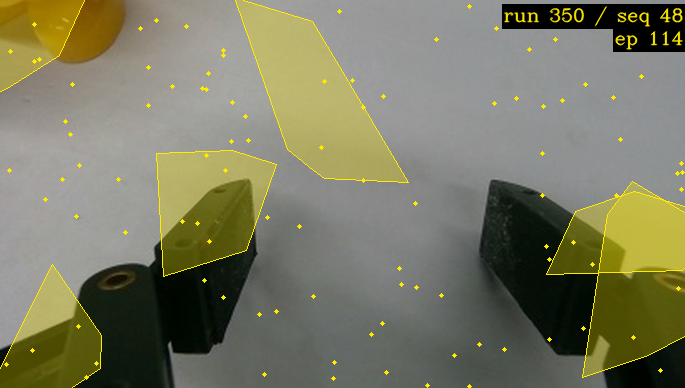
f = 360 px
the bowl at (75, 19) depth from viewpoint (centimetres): 13.8
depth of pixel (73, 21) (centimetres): 13.8
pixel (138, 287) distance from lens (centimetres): 6.0
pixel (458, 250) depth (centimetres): 10.9
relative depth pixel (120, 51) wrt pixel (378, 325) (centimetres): 5.0
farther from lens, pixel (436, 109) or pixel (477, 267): pixel (436, 109)
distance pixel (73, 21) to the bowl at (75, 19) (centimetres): 0.1
